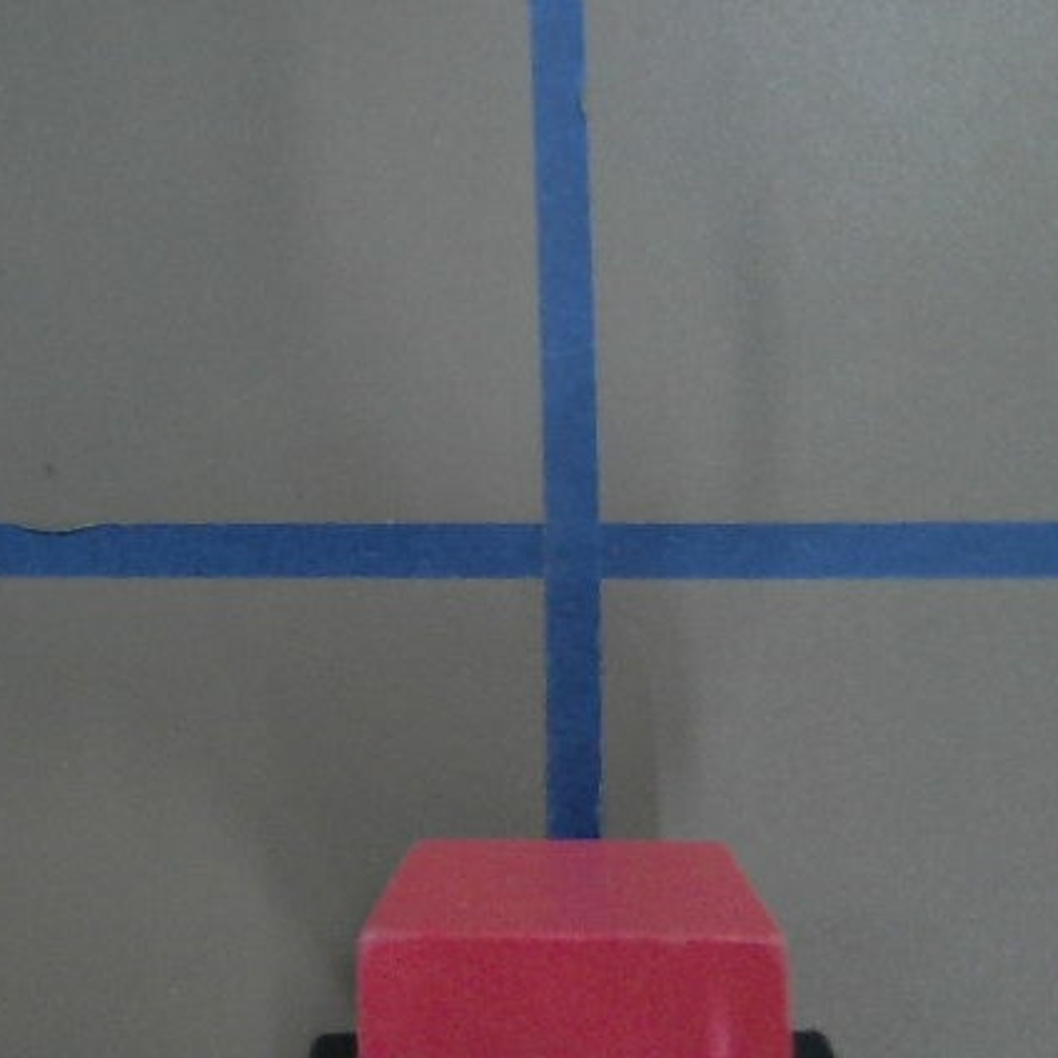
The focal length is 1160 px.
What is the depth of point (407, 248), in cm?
21.6
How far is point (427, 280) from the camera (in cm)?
21.5
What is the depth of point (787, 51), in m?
0.214
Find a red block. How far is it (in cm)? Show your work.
Position in the image: (500, 946)
Edge pixels: (360, 949), (784, 949)
Apparent size = 784 - 360 = 424 px
Real size ≈ 5.0 cm
Distance = focal length * real size / apparent size = 1160 * 5.0 / 424 = 13.7 cm
